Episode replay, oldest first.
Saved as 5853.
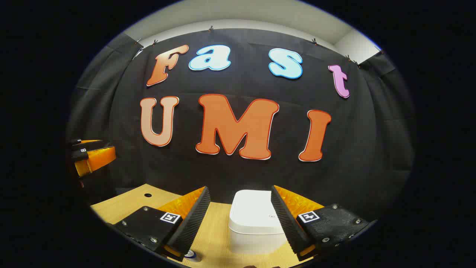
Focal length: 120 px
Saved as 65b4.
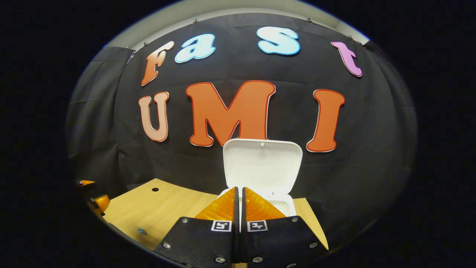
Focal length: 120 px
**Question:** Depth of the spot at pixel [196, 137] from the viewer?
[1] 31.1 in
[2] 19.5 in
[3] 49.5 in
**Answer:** 2

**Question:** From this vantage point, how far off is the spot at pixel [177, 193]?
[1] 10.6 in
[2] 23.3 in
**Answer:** 2

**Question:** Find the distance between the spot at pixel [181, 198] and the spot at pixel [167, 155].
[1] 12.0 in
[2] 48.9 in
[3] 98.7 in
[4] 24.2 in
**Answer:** 1

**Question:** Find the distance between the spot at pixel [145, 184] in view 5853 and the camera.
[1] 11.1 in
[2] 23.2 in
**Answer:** 2

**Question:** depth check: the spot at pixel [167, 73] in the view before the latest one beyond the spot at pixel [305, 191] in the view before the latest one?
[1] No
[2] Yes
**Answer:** 1

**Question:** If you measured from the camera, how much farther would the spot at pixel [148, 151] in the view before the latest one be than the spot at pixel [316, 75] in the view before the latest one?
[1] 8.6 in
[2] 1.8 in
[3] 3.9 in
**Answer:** 3

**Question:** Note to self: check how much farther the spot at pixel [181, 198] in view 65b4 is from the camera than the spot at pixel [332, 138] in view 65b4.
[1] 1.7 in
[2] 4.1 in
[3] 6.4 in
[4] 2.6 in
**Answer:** 3

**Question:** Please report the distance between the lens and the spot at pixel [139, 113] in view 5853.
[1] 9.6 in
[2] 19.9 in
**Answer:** 2

